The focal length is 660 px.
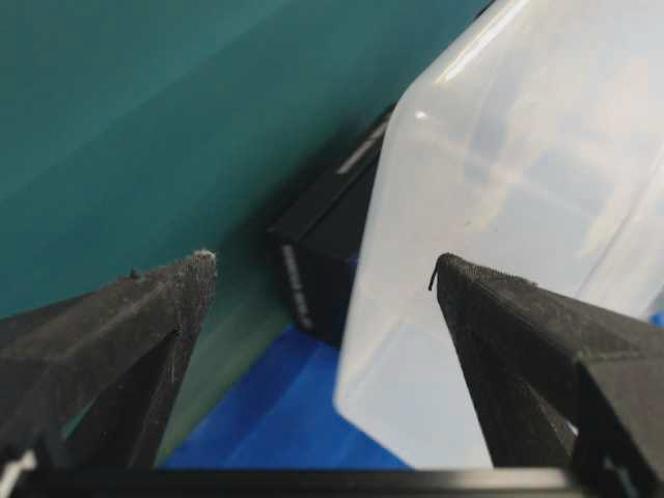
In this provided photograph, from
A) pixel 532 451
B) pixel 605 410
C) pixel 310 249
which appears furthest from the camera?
pixel 310 249

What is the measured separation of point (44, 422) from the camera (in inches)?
3.51

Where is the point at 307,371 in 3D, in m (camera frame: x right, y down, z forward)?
(-0.007, 0.074, 0.382)

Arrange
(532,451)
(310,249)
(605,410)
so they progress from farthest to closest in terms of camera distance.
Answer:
(310,249)
(532,451)
(605,410)

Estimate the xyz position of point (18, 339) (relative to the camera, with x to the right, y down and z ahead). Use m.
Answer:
(-0.046, 0.014, 0.100)

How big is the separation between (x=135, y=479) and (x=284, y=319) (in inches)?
12.29

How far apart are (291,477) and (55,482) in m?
0.033

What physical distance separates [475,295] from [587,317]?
2.8 centimetres

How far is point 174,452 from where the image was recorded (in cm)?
36.3

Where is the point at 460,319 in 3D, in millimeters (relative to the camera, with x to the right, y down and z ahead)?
(31, 17, 148)

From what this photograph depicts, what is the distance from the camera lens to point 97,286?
0.911 ft

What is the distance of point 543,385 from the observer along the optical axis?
10.3cm

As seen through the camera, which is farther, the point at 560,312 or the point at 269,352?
the point at 269,352

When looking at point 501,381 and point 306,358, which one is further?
point 306,358

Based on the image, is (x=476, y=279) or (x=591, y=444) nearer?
(x=591, y=444)

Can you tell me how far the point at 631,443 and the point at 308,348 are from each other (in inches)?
12.28

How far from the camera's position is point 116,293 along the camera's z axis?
0.414ft

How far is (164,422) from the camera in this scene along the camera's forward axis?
13.4 cm

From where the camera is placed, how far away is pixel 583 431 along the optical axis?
90mm

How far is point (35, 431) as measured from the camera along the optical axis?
0.089m

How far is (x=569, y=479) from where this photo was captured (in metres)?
0.092

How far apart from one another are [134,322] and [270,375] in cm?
27.6
